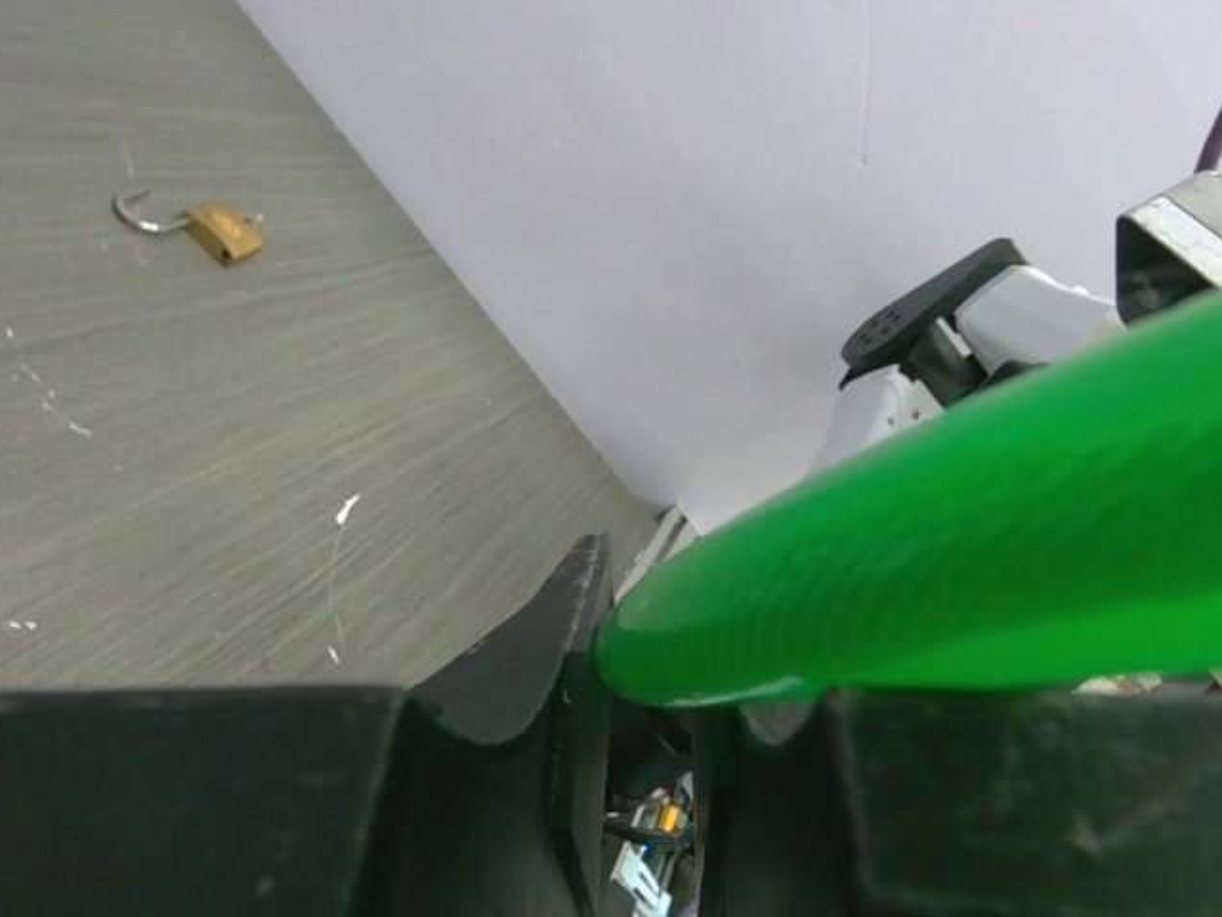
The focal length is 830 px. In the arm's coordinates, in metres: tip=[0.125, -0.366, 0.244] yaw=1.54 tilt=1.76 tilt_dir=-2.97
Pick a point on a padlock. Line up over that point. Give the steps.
Padlock: at (222, 232)
Spot straight below the gripper: below the image
Error right in the image ≈ -0.126 m
Error up in the image ≈ 0.352 m
Image right, in the arm's axes = (cos(yaw), sin(yaw)) = (cos(1.54), sin(1.54)) = (0.031, 1.000)
Image up, in the arm's axes = (-sin(yaw), cos(yaw)) = (-1.000, 0.031)
Move = error right · image right + error up · image up = -0.126 · (0.031, 1.000) + 0.352 · (-1.000, 0.031) = (-0.356, -0.115) m
Target = tip + move = (0.125, -0.366) + (-0.356, -0.115) = (-0.231, -0.481) m
Distance to move = √((-0.356)² + (-0.115)²) = 0.374 m
Lined up to begin with (within 0.02 m)? 0.374 ≥ 0.02, so no
